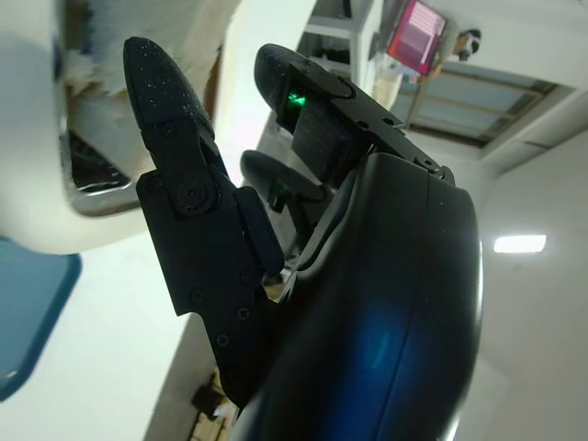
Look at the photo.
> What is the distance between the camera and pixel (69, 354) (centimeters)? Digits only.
32.7
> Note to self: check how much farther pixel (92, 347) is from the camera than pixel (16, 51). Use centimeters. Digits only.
27.8
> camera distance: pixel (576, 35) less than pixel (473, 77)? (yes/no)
Yes.
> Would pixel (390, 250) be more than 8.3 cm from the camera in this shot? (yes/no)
No.
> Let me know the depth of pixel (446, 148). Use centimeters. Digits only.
408.6
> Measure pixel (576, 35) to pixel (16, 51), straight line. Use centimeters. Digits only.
288.0
